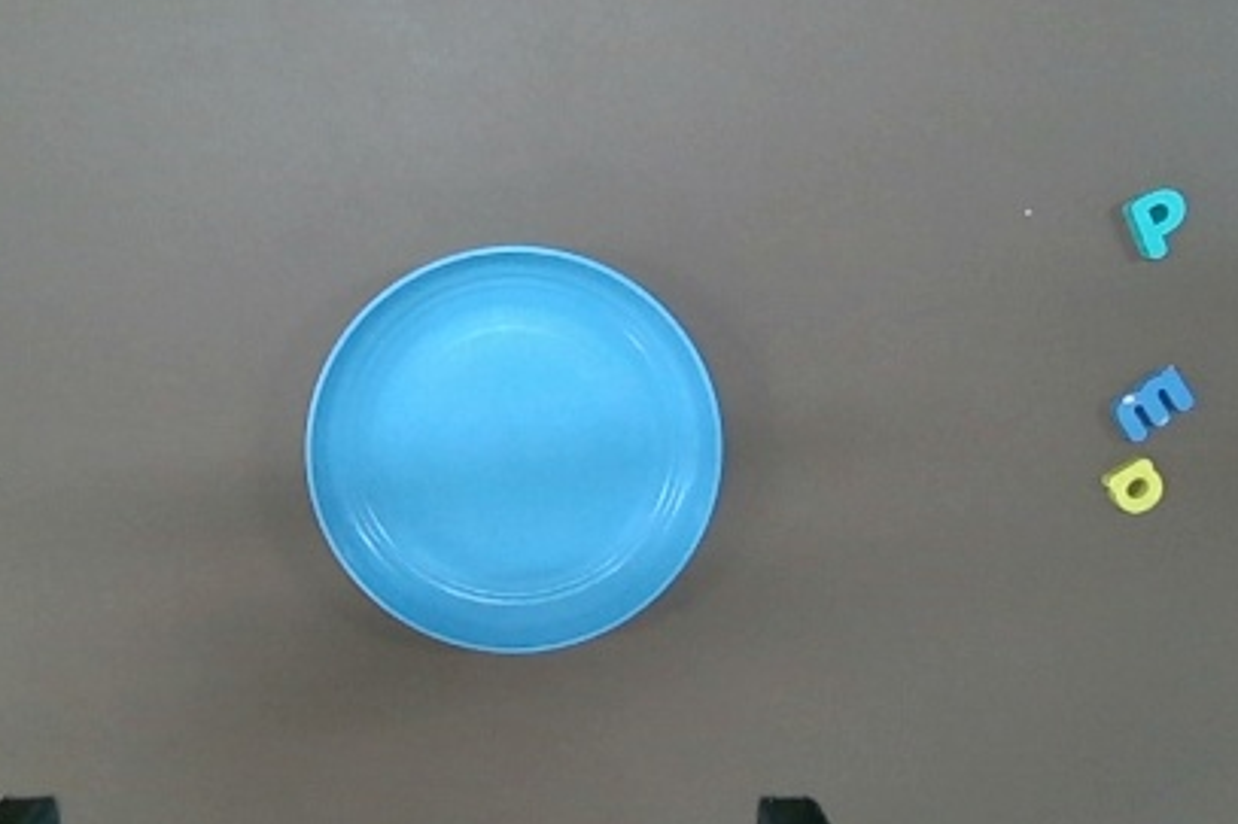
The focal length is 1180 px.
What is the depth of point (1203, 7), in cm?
56.0
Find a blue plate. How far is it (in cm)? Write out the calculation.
Pixel: (515, 418)
Endpoints: (308, 450), (719, 450)
Size in pixels = 719 - 308 = 411 px
Real size ≈ 19.5 cm
Distance = focal length * real size / size in pixels = 1180 * 19.5 / 411 = 56.0 cm
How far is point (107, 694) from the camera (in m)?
0.596
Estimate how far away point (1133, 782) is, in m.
0.617
